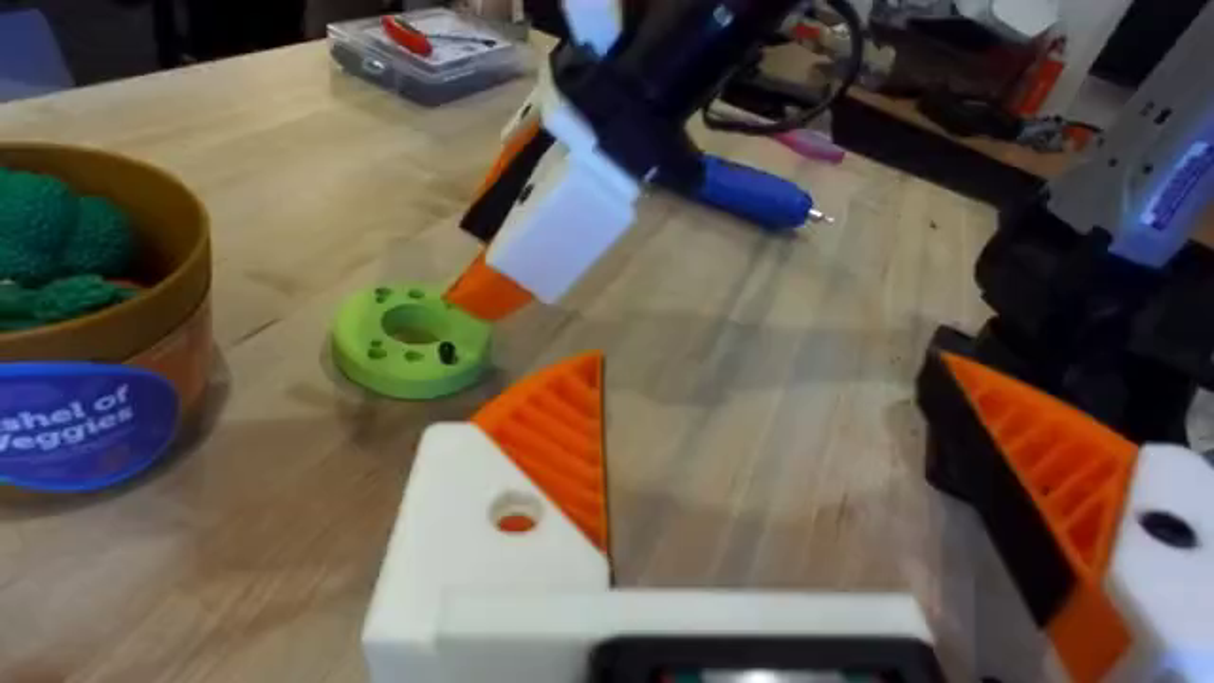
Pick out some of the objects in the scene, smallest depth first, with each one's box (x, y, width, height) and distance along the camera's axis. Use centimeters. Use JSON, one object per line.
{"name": "brown toy vegetable basket", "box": [0, 142, 212, 287], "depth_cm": 26.4}
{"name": "green toy broccoli", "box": [0, 169, 137, 161], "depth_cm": 28.6}
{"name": "green plastic ring", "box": [332, 283, 159, 117], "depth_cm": 40.6}
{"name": "red tool", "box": [381, 15, 51, 42], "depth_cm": 70.2}
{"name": "clear plastic case", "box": [328, 8, 199, 98], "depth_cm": 72.7}
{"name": "pink marker", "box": [774, 129, 72, 36], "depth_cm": 87.0}

